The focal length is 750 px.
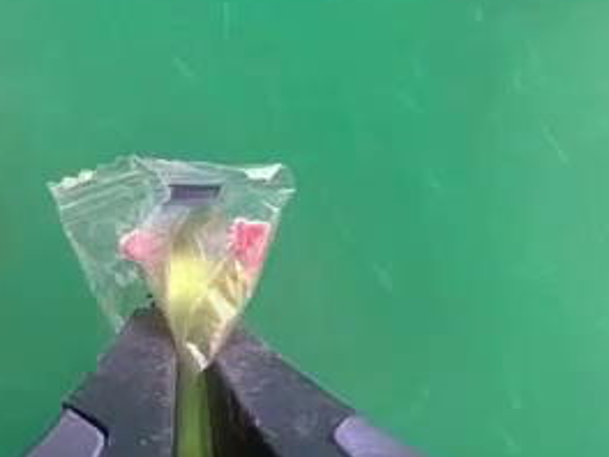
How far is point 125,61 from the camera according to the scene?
32.9cm

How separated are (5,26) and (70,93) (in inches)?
1.63

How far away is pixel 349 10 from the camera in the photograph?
0.357 meters

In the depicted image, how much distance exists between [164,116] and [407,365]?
160 mm

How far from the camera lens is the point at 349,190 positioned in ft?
1.175

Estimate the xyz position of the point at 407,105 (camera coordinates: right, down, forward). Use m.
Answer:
(0.045, -0.057, 0.365)

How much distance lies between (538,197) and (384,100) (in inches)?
3.39

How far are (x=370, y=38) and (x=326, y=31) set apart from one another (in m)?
0.021

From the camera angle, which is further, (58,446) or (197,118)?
(197,118)

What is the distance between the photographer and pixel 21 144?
31.7cm

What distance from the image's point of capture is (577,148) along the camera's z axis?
38.8 centimetres

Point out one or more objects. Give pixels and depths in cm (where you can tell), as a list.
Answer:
- pale clear-greenish wrapped candy [171,204]
- crinkly wrapper [183,289]: 10.4 cm

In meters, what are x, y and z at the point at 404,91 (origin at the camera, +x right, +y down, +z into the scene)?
(0.044, -0.063, 0.364)

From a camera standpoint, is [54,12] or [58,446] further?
[54,12]

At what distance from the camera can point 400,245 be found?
0.365 m

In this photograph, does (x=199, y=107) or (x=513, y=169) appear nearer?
(x=199, y=107)

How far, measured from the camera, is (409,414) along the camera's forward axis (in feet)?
1.206

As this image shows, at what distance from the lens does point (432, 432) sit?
0.371 meters
